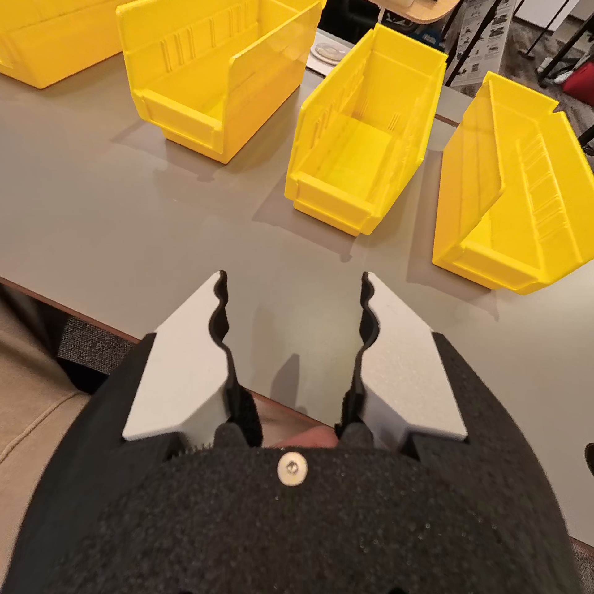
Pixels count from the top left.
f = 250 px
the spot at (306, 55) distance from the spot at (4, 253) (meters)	0.448
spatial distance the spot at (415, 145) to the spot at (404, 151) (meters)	0.046
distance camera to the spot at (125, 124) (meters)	0.292
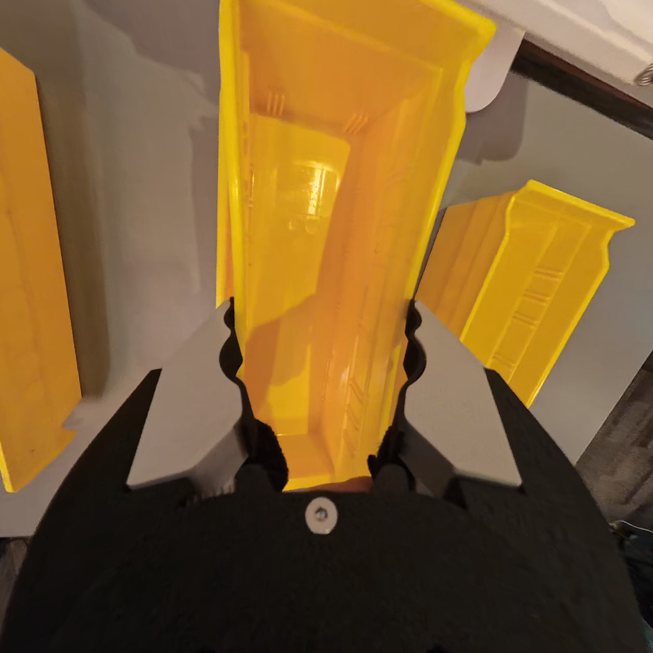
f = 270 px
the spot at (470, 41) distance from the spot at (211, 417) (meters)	0.179
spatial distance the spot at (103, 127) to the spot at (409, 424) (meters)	0.288
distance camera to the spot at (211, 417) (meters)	0.072
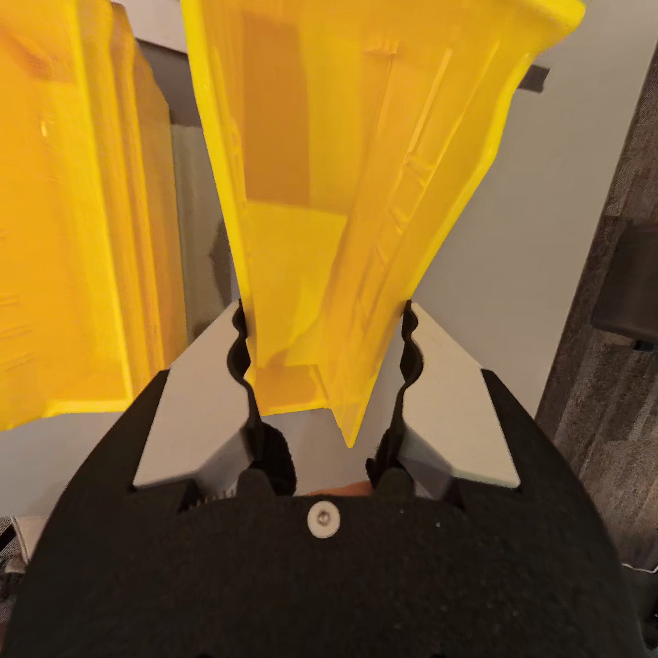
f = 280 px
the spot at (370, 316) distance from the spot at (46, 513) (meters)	0.513
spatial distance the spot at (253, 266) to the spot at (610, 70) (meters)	0.482
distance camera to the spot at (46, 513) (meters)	0.369
